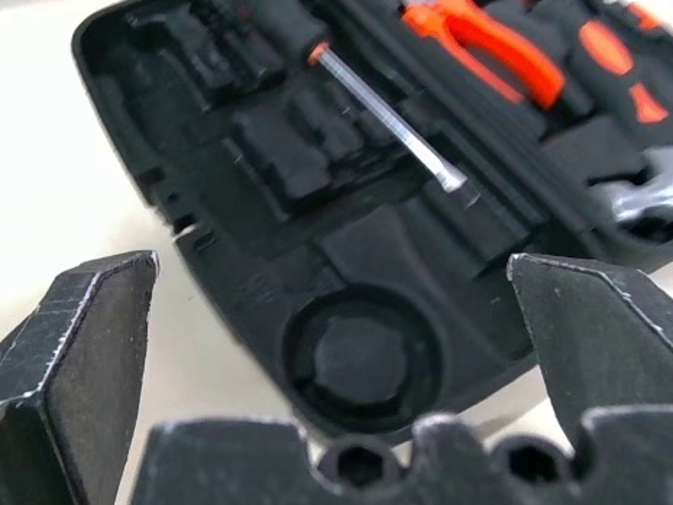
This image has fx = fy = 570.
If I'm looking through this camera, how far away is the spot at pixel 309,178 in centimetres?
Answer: I'd say 24.3 centimetres.
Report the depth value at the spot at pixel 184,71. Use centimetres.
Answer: About 28.3 centimetres.
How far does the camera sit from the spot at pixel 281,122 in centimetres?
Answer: Roughly 25.6 centimetres from the viewpoint.
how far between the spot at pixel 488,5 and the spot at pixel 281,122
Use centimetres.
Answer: Roughly 15.2 centimetres.
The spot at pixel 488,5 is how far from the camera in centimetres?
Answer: Roughly 32.4 centimetres from the viewpoint.
